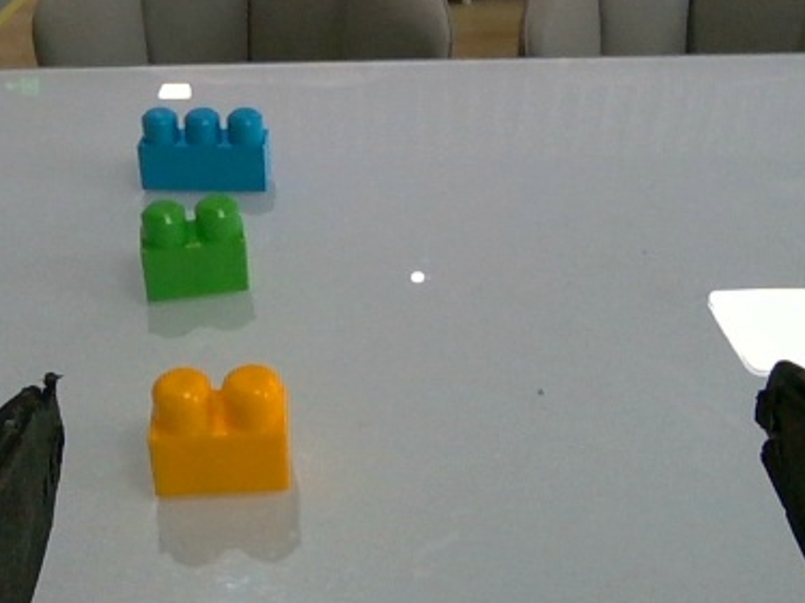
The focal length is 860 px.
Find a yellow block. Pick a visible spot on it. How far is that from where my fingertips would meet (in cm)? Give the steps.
Where the fingertips would meet: pixel (385, 372), depth: about 10.2 cm
Yellow block: pixel (220, 433), depth: about 38.0 cm
Forward = object depth - fingertip depth = 38.0 - 10.2 = 27.8 cm
Right of the fingertips: about -4.9 cm
Down from the fingertips: about 8.6 cm
Total distance = sqrt(forward^2 + right^2 + down^2) = sqrt(27.8^2 + (-4.9)^2 + 8.6^2) = 29.5 cm
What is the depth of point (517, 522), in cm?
38.9
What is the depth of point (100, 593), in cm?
36.2
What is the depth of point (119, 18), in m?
1.043
